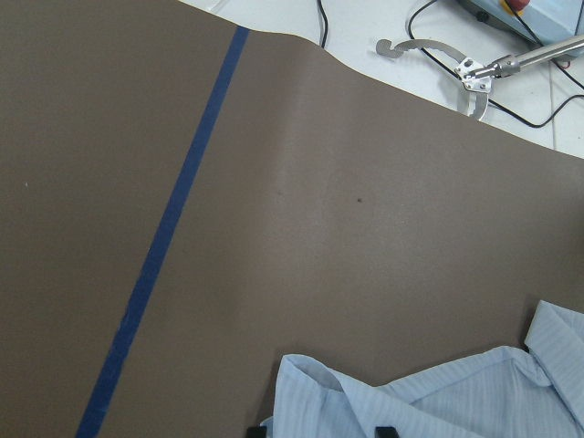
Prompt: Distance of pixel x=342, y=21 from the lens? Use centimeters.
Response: 52.1 centimeters

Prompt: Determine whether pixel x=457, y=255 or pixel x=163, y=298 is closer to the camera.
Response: pixel x=163, y=298

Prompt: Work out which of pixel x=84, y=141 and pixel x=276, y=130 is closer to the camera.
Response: pixel x=84, y=141

